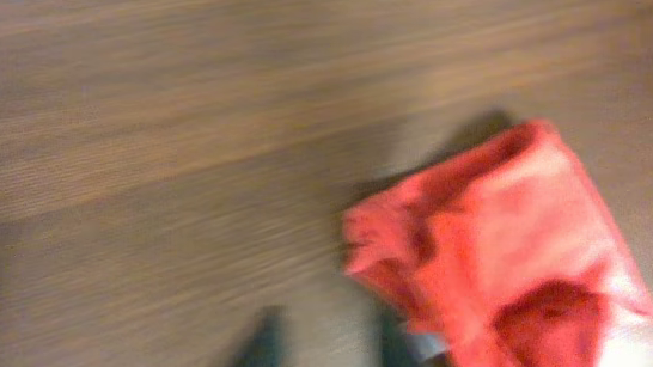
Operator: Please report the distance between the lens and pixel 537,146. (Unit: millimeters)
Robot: 323 mm
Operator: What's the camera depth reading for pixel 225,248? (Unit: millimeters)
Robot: 287 mm
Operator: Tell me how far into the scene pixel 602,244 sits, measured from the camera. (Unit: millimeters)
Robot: 329 mm
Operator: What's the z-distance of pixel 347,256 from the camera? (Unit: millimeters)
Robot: 313 mm
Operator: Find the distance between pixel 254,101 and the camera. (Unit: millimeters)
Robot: 302 mm
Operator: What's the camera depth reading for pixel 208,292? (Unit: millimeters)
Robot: 281 mm
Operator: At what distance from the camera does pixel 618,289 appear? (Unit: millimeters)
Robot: 341 mm
